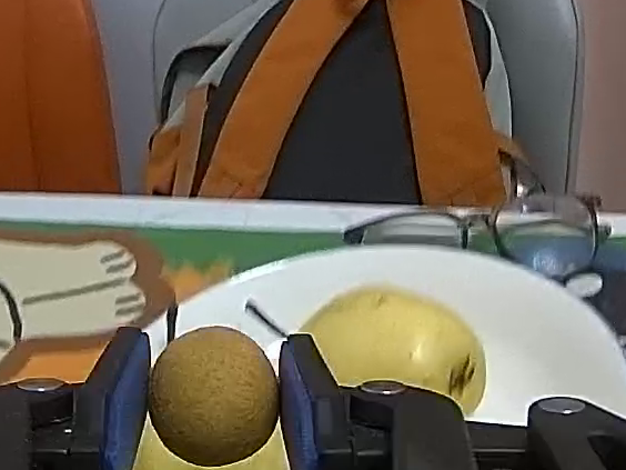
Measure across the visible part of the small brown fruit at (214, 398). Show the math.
Physical size ~ 2.3 cm
Edges: (214, 327), (214, 467)
Size in pixels = 467 - 327 = 140 px
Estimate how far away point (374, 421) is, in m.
0.100
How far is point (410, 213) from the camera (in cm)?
43.9
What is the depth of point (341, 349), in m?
0.290
